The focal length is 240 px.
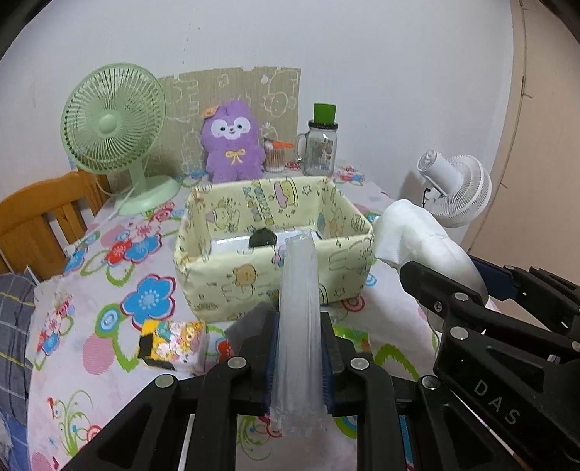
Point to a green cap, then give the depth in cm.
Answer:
(324, 113), 49.4 cm

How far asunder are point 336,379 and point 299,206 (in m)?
0.297

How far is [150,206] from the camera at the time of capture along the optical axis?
44.8cm

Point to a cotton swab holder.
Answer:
(275, 156)

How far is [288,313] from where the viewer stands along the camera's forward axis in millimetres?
93

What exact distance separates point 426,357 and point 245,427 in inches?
8.08

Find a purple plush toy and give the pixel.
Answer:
[232,141]

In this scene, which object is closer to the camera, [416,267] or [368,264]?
[416,267]

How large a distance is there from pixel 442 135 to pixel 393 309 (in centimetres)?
84.8

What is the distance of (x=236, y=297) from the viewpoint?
21.5 centimetres

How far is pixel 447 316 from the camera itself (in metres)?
0.075

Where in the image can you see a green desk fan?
[112,129]

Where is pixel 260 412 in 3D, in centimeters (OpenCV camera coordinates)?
(-0.9, 5.4, 5.8)

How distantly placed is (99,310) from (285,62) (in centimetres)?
66.4

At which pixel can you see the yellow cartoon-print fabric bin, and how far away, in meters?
(253,284), 0.210 meters

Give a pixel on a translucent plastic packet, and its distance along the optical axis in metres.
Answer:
(298, 314), 0.092 metres

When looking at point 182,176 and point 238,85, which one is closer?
point 238,85

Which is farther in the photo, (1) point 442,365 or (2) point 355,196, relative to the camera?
(2) point 355,196

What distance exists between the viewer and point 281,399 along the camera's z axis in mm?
68

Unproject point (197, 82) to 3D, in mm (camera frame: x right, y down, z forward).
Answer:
(-231, -390, 474)

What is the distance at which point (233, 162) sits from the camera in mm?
497

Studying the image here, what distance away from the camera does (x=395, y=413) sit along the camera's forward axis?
0.046 meters

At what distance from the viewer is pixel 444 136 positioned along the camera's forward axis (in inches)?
29.70
